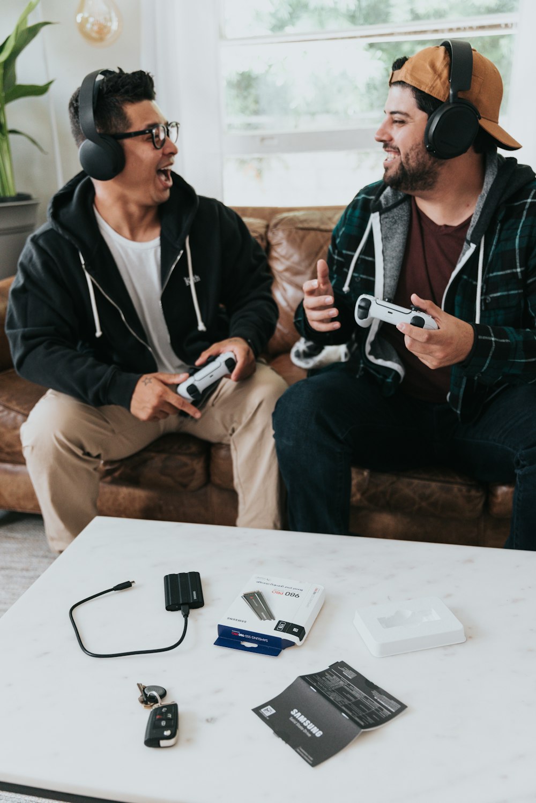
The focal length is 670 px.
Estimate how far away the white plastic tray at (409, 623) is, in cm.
89.6
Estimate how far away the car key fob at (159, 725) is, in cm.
74.3
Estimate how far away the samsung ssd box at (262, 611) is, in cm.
92.2
